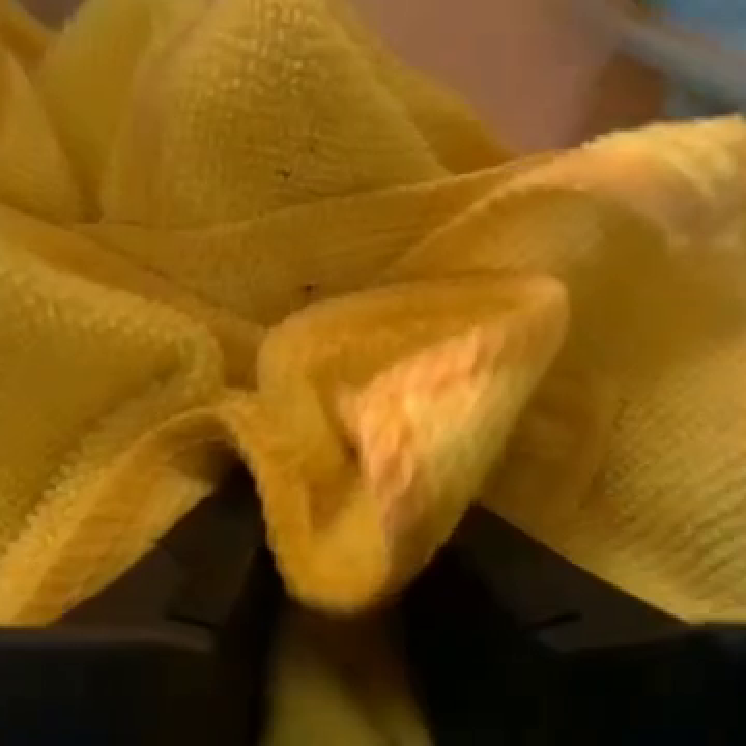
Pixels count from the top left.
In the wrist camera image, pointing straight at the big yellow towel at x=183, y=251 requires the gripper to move up.
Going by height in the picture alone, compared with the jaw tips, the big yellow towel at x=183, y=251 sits higher.
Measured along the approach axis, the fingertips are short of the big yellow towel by 2 cm.
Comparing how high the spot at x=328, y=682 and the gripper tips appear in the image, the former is lower.
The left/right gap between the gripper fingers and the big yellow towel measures 3 cm to the left.
